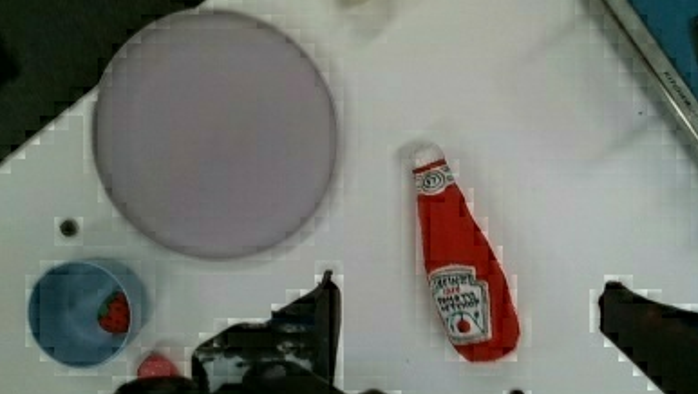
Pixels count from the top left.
camera to the point at (519,272) distance pls
Report lengths in inches. Roughly is fine. Reply in plain English.
In this image, the depth of the point at (519,272) is roughly 22 in.

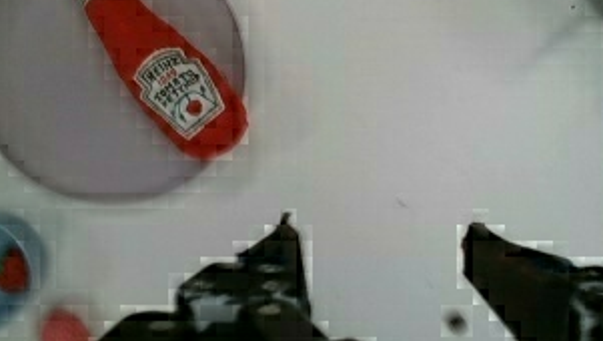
camera to the point at (87,179) distance pls
Report lengths in inches. Roughly is fine. Reply in plain English.
In this image, the depth of the point at (87,179) is roughly 22 in.

